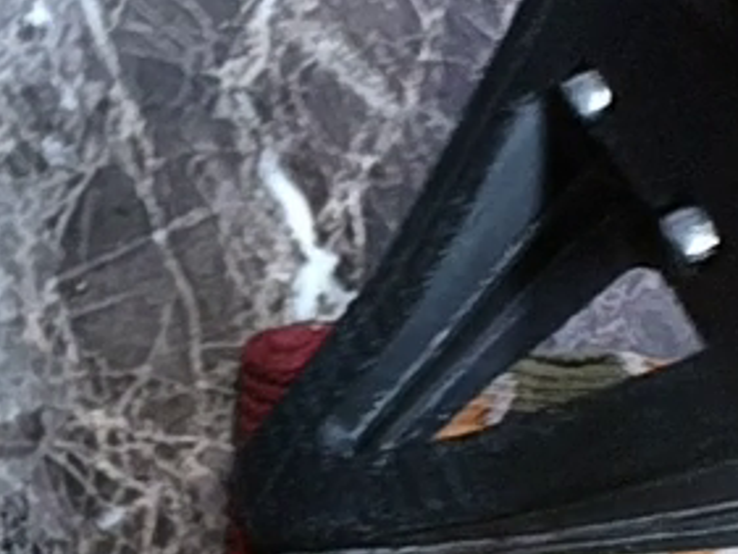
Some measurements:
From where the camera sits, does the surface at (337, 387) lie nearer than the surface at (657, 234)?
no

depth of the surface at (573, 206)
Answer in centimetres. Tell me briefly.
Roughly 10.7 centimetres.

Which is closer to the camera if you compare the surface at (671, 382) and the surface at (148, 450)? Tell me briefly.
Pretty sure it's the surface at (671, 382).

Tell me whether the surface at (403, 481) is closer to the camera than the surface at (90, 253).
yes

